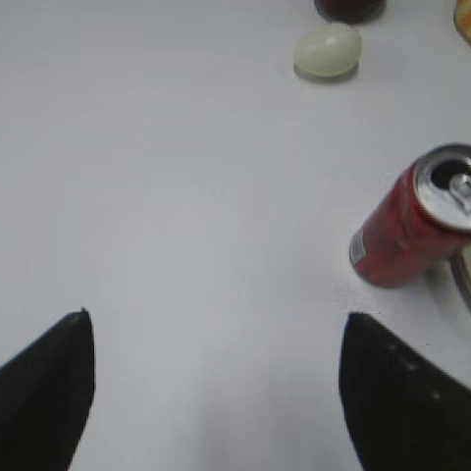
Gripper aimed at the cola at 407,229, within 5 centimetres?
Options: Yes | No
No
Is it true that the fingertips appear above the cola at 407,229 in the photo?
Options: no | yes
no
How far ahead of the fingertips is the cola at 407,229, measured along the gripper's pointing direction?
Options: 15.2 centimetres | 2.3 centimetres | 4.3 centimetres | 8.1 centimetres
15.2 centimetres
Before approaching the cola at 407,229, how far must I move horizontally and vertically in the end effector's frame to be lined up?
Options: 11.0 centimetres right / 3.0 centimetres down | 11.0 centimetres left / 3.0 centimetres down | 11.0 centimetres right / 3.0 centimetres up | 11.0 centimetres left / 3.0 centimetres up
11.0 centimetres right / 3.0 centimetres down
